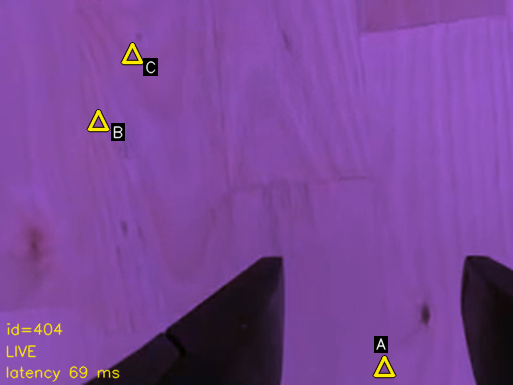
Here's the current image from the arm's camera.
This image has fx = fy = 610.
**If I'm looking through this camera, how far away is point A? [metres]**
0.193

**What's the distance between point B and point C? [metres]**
0.025

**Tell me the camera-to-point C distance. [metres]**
0.206

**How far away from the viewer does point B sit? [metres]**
0.208

